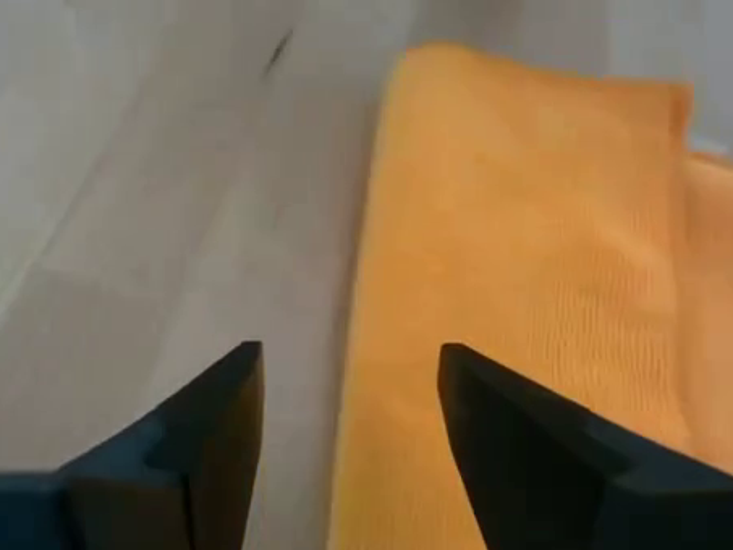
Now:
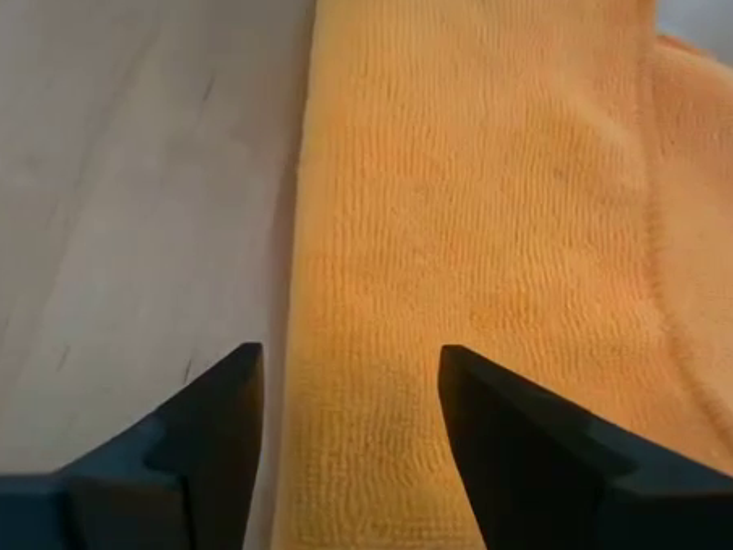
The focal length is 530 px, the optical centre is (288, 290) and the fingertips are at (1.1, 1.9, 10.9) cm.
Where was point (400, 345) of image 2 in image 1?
[432, 449]
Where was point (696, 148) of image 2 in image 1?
[732, 265]
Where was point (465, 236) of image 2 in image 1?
[498, 350]
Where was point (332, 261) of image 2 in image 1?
[377, 372]
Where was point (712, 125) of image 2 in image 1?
out of view
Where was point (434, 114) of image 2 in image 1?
[467, 237]
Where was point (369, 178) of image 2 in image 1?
[409, 299]
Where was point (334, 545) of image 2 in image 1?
out of view
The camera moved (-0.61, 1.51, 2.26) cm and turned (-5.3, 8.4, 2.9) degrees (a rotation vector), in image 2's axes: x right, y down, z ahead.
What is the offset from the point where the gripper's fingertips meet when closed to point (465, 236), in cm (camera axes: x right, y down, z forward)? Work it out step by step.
Match in image 1: (498, 350)
Lens distortion: small
Corrected for the turn = (498, 350) rotated by (5.3, -8.4, -2.9) degrees = (413, 291)
Parallax in y = 291 − 236 = 55 px
Pixels from centre = 291 − 290 = 1 px
Depth = (focal length × move down − pixels from centre × move ahead) ÷ parallax = (530 × 1.51 − 1 × 2.26) ÷ 55 = (800.3 − 2.26) ÷ 55 = 798.04 ÷ 55 = 14.5 cm
Right of the camera = (x − centre x) × depth ÷ focal length = (465 − 288) × 14.5 ÷ 530 = 4.8 cm
Down from the camera = (y − centre y) × depth ÷ focal length = (236 − 290) × 14.5 ÷ 530 = -1.5 cm
From the fingertips = (right, down, depth) − fingertips = (4.8, -1.5, 14.5) − (1.1, 1.9, 10.9) = (3.7, -3.4, 3.6) cm
Would closing now pinch that exact spot? no
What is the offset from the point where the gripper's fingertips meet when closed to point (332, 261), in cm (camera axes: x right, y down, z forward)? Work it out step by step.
Match in image 1: (377, 372)
Lens distortion: small
Corrected for the turn = (377, 372) rotated by (5.3, -8.4, -2.9) degrees = (301, 319)
Parallax in y = 319 − 261 = 58 px
Pixels from centre = 319 − 290 = 29 px
Depth = (focal length × move down − pixels from centre × move ahead) ÷ parallax = (530 × 1.51 − 29 × 2.26) ÷ 58 = (800.3 − 65.54) ÷ 58 = 734.76 ÷ 58 = 12.7 cm
Right of the camera = (x − centre x) × depth ÷ focal length = (332 − 288) × 12.7 ÷ 530 = 1.1 cm
Down from the camera = (y − centre y) × depth ÷ focal length = (261 − 290) × 12.7 ÷ 530 = -0.7 cm
From the fingertips = (right, down, depth) − fingertips = (1.1, -0.7, 12.7) − (1.1, 1.9, 10.9) = (0.0, -2.6, 1.8) cm
Would closing now pinch that exact spot? no
